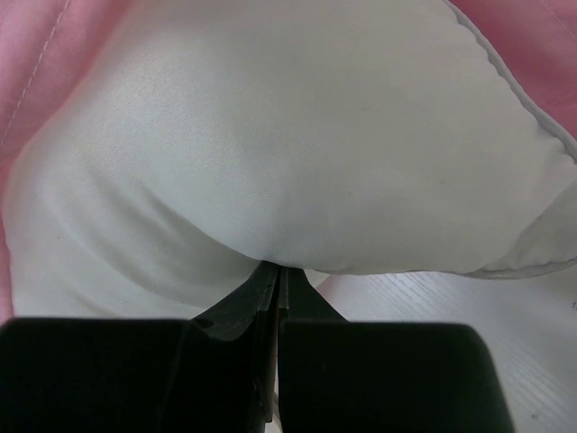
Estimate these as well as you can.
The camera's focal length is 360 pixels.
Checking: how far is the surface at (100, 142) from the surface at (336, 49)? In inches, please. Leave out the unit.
3.9

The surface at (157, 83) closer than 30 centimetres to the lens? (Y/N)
Y

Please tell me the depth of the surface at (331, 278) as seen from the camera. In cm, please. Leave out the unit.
23.8

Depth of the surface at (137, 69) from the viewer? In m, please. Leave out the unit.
0.130

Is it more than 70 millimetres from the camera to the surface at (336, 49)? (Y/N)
Y

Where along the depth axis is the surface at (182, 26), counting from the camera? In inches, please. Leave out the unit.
5.0

